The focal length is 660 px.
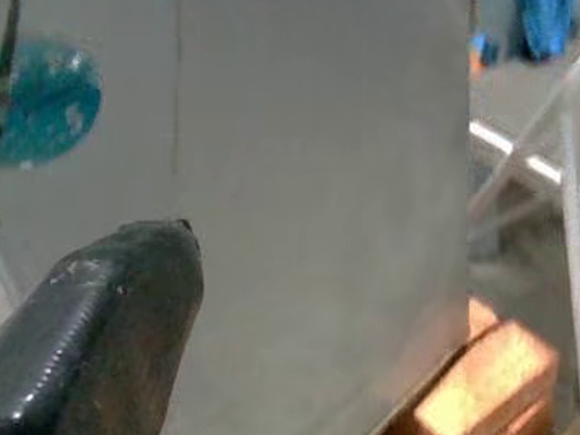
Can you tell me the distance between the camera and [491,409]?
0.813 meters

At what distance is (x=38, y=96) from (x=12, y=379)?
33.3 cm

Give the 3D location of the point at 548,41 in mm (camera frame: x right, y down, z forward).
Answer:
(420, -287, 1027)

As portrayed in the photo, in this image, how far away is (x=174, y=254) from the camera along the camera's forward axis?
0.093 meters

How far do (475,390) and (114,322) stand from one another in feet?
2.741

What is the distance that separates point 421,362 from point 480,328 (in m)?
0.149

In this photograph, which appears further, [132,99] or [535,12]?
[535,12]

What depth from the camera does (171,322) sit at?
9.1 cm

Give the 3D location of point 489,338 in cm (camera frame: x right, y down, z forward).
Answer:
(28.0, 17.0, 89.7)

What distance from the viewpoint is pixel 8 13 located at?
0.343m

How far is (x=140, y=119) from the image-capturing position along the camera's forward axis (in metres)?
0.413

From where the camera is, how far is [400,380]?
78.7cm

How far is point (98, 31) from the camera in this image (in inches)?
14.83

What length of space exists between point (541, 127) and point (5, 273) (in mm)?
615

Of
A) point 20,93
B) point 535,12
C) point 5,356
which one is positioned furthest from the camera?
point 535,12

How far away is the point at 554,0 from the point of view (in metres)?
1.007

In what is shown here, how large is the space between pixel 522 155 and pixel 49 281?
81.8 centimetres

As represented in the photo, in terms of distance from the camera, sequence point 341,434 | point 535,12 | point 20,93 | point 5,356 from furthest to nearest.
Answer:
point 535,12
point 341,434
point 20,93
point 5,356

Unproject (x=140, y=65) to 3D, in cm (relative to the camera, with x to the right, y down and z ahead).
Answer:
(-8.7, -9.0, 40.1)

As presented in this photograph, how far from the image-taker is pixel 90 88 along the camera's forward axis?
0.386 metres

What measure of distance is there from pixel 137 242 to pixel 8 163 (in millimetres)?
314

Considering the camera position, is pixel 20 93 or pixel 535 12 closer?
pixel 20 93

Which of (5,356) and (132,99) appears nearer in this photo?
(5,356)
